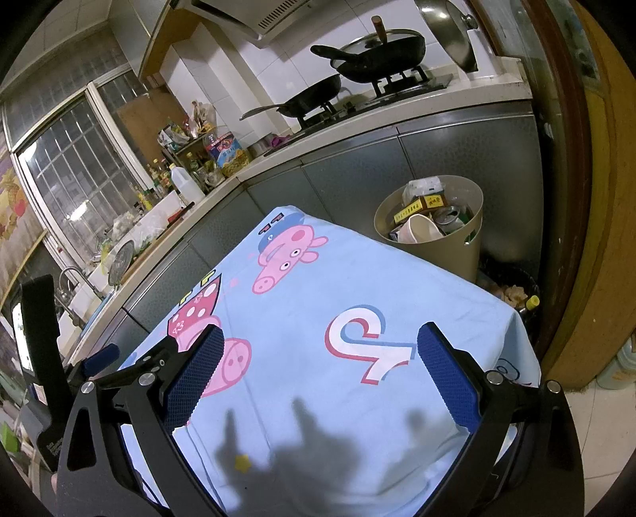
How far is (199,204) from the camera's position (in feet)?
3.44

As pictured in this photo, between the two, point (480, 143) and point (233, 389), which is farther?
point (480, 143)

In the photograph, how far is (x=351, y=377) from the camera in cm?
23.1

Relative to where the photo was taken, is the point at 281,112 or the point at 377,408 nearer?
the point at 377,408

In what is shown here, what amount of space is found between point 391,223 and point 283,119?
119.3cm

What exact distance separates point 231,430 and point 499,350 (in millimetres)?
318

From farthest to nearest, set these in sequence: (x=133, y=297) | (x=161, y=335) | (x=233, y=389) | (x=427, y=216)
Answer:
(x=133, y=297), (x=161, y=335), (x=427, y=216), (x=233, y=389)

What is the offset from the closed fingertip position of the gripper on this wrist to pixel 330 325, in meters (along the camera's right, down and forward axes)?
(0.012, 0.045, 0.166)

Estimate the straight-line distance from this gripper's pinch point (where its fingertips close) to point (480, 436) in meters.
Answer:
0.10

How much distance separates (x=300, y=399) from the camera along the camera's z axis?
0.24 metres

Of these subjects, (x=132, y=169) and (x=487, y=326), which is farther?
(x=132, y=169)

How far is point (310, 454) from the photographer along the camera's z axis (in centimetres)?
18.3

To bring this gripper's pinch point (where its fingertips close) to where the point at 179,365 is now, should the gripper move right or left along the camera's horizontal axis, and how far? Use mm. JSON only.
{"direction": "left", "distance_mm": 54}

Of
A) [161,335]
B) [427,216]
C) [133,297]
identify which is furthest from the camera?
[133,297]

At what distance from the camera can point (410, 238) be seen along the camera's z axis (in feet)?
1.20

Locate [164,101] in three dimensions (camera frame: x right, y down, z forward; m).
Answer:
(-1.127, -1.147, 1.210)

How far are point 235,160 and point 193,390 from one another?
4.353 ft

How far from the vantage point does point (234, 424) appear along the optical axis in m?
0.24

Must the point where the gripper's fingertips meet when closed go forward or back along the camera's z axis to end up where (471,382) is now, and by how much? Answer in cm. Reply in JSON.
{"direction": "back", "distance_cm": 6.8}

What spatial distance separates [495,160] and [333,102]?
909mm

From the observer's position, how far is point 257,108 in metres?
0.70

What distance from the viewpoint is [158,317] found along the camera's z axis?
79.0 cm

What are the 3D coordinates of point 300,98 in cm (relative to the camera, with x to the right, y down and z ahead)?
(-7.4, -60.9, 77.6)

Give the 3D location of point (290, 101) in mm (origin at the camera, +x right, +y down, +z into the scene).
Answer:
(-112, -602, 780)

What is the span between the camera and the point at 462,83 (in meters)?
0.42

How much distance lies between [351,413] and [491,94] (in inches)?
24.27

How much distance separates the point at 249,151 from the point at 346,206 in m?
0.80
